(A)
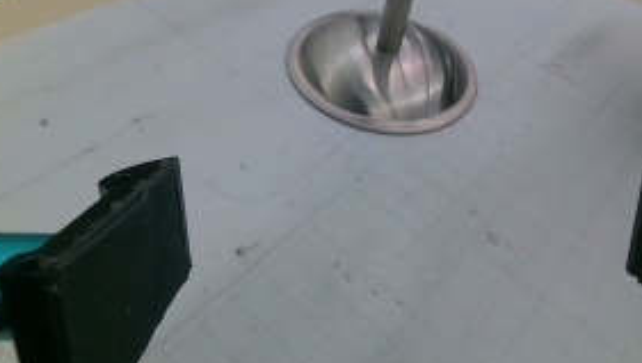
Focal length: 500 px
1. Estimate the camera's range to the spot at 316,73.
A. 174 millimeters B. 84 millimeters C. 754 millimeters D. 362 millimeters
D
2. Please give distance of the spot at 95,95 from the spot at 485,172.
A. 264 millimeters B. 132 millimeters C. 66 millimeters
A
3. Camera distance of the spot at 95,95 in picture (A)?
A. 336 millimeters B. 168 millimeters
A
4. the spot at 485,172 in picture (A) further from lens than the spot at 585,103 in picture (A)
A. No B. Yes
A
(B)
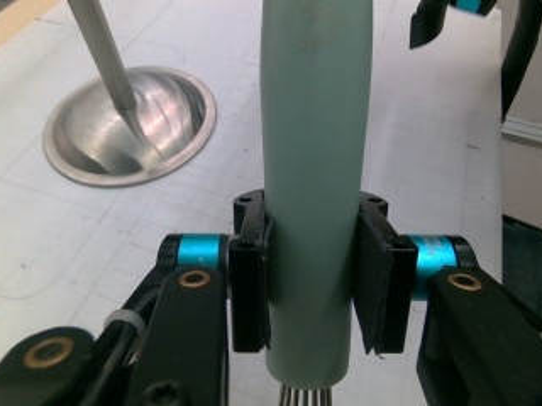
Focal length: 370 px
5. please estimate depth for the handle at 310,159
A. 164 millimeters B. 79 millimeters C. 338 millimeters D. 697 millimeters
B
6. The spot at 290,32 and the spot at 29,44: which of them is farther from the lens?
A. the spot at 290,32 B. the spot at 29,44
B
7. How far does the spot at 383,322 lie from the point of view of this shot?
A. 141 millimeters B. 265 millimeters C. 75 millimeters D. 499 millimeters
C
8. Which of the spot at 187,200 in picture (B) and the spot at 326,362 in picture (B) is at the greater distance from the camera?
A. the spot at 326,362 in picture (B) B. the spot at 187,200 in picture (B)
B
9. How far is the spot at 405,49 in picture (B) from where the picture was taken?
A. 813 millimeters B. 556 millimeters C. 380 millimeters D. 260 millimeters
C
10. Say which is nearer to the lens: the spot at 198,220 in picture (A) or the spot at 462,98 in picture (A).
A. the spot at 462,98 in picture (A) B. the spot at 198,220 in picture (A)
B
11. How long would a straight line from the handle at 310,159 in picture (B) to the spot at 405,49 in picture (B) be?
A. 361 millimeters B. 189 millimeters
A
